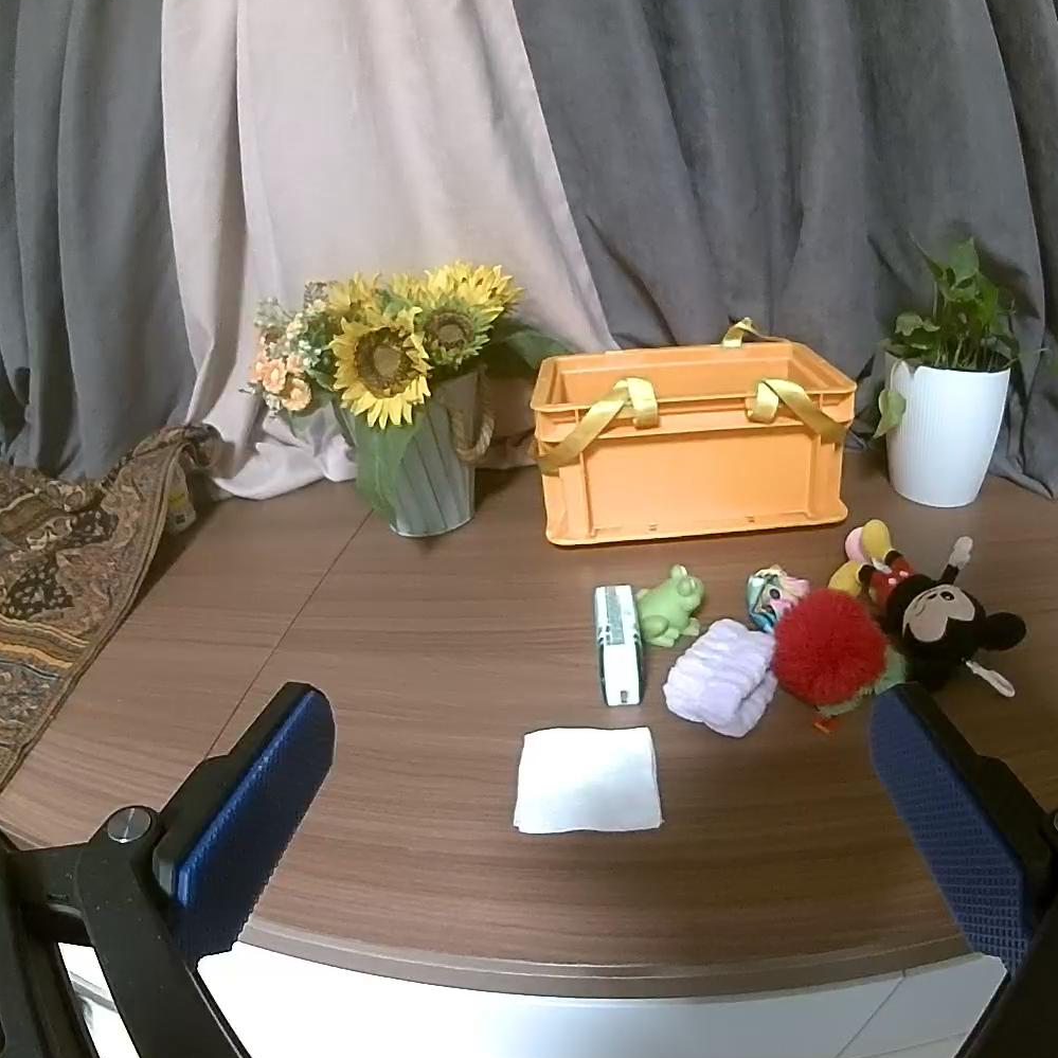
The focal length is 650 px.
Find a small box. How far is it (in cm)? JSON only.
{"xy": [619, 642], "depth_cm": 40.7}
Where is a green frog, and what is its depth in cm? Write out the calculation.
Pixel: (673, 603)
Edges: (670, 568), (670, 648)
Apparent size = 648 - 568 = 80 px
Actual size ≈ 6.0 cm
Distance from the camera = focal length * actual size / apparent size = 650 * 6.0 / 80 = 48.8 cm
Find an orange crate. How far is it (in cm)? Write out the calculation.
Pixel: (693, 444)
Edges: (531, 446), (853, 418)
Apparent size = sqrt((853 - 531)^2 + (446 - 418)^2) = 323 px
Actual size ≈ 28.9 cm
Distance from the camera = focal length * actual size / apparent size = 650 * 28.9 / 323 = 58.2 cm
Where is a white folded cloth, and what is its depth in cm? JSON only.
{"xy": [588, 779], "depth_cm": 36.2}
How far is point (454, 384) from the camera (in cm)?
59.1
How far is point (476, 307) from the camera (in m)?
0.55
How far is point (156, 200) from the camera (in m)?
0.65
